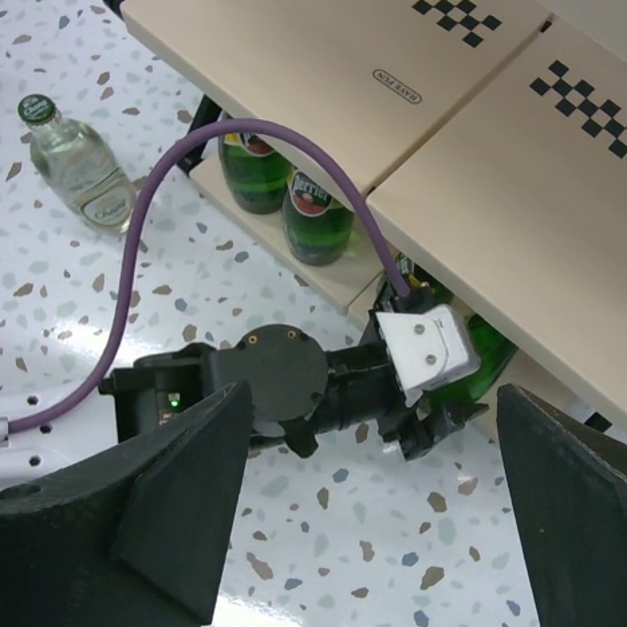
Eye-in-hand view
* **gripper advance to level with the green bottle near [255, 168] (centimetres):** 34.2
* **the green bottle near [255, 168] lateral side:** left
